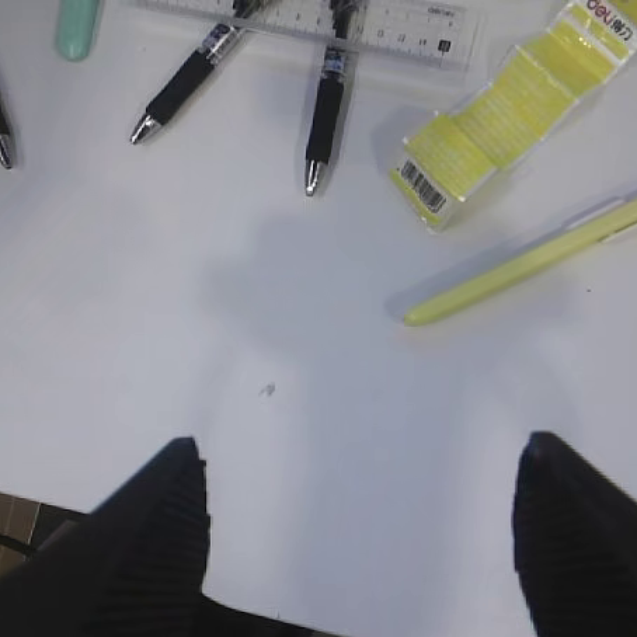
1. Is the gripper lined up with the slim yellow stick at [542, 258] to within 4 cm?
Nope
2. Is the gripper lined up with the ruler at [373, 21] to within 3 cm?
Nope
3. Along the tool's pointing axis, how far past the tip is the ruler at [373, 21], in cm? No need to be exact.
25 cm
4. The slim yellow stick at [542, 258] — how far ahead of the fingertips along the approach axis, in cm? No need to be exact.
18 cm
